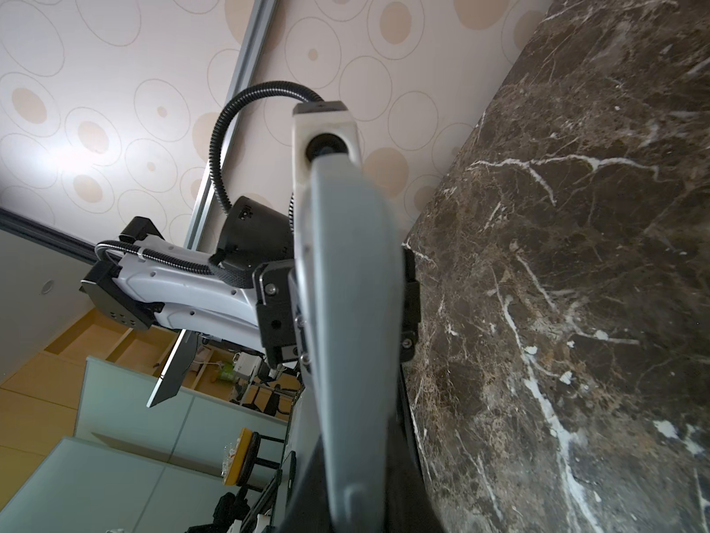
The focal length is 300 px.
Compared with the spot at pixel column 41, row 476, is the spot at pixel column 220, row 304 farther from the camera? No
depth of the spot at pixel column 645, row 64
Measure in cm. Approx. 27.1 cm
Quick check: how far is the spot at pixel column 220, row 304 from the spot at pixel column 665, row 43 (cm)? Approx. 48.7 cm
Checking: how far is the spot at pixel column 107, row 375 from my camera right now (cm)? Approx. 226.6 cm
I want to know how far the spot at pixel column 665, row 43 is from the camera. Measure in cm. Approx. 26.0 cm
